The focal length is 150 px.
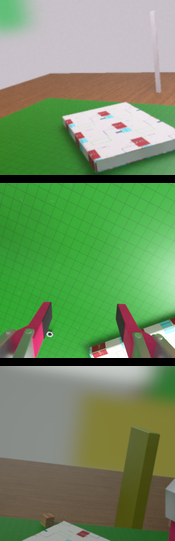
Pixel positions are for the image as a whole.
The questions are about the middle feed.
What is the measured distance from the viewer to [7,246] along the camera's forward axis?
10.25 inches

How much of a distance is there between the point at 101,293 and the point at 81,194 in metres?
0.176

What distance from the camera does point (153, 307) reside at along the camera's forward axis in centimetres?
29.1

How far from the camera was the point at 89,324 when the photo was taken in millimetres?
306

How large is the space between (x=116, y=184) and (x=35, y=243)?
0.538 feet

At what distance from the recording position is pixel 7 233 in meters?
0.254

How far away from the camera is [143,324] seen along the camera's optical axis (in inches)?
11.91

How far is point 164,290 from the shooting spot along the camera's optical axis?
0.279m

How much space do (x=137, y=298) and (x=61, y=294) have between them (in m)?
0.148

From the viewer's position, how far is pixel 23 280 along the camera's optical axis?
280 mm

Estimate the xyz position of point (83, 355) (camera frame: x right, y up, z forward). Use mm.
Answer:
(-9, -193, 331)

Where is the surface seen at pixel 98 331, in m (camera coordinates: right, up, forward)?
(0.022, -0.128, 0.310)

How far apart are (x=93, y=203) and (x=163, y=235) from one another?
0.127 meters

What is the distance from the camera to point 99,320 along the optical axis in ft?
0.993

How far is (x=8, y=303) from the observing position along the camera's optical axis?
29.5 cm

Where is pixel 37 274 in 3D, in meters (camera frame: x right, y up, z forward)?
(-0.097, -0.007, 0.275)

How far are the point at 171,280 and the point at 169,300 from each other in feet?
0.133
